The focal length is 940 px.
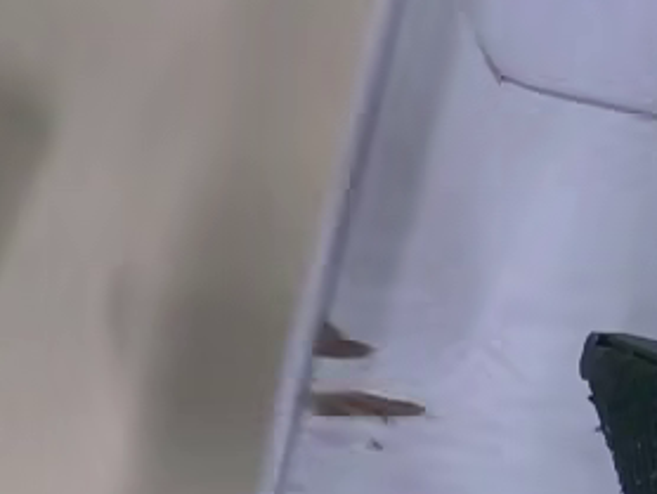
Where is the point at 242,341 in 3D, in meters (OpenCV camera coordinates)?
(-0.012, 0.013, 0.129)

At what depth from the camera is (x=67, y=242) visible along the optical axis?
0.424 feet

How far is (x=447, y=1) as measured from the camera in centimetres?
13.2

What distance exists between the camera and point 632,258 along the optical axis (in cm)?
13.1

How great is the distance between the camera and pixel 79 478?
0.414ft

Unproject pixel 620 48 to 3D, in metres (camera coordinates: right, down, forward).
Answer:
(0.038, -0.026, 0.133)

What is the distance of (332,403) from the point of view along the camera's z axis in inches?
5.04

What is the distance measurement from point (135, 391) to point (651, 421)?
67 millimetres

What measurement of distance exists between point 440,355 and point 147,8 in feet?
0.209

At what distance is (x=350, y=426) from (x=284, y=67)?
50 millimetres

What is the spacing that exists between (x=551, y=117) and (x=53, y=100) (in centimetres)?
6.9

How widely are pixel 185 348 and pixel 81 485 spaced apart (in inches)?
0.96

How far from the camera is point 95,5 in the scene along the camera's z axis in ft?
0.436

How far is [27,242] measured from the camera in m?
0.129

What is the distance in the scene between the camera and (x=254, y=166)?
131mm

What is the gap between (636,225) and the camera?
0.131m

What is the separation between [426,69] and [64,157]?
52mm

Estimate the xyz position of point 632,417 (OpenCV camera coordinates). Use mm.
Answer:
(30, 17, 97)
